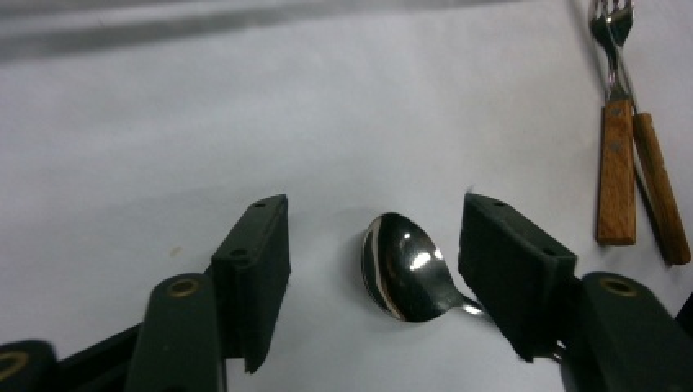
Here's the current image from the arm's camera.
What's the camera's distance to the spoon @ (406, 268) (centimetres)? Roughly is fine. 12 centimetres
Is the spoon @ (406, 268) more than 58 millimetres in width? Nope
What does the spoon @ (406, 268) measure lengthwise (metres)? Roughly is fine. 0.04 metres
